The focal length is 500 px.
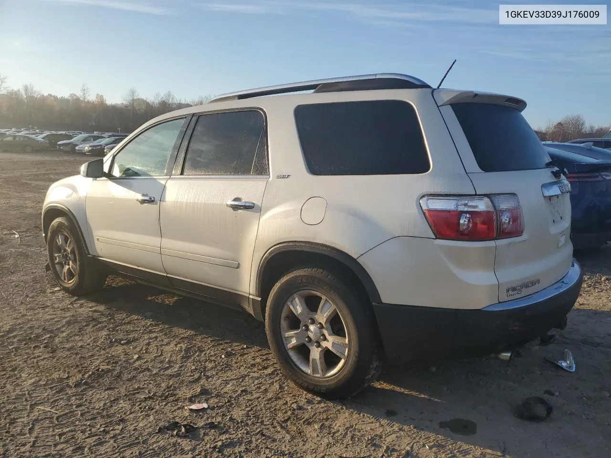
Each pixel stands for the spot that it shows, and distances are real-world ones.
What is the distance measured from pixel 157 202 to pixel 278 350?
1.61 m

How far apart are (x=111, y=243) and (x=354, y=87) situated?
106 inches

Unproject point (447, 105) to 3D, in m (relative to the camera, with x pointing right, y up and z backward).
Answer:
(0.83, 0.72, -2.88)

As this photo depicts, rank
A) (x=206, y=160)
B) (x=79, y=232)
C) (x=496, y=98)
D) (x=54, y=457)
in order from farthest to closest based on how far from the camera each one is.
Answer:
(x=79, y=232) → (x=206, y=160) → (x=496, y=98) → (x=54, y=457)

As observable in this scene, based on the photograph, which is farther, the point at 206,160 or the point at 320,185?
the point at 206,160

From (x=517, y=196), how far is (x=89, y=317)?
3.76m

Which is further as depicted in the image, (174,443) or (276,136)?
(276,136)

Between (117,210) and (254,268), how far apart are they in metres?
1.74

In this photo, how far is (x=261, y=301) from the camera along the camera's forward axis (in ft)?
11.4

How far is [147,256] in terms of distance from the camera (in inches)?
166

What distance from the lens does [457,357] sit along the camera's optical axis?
281 centimetres

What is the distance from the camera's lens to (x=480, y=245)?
2.58m

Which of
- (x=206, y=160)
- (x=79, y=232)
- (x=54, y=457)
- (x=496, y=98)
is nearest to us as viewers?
(x=54, y=457)

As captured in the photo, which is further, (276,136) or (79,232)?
(79,232)

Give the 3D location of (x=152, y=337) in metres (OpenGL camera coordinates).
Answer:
(-1.28, -0.90, -4.16)

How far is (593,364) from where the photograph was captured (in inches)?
143

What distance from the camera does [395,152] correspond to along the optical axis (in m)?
2.89

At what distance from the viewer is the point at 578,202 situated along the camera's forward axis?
602 cm

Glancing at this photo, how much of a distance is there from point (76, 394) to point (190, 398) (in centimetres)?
74

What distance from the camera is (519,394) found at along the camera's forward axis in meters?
3.24

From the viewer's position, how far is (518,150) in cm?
311

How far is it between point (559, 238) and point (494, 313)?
90 centimetres

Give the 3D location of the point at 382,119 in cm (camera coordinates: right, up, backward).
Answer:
(46, 66, -300)
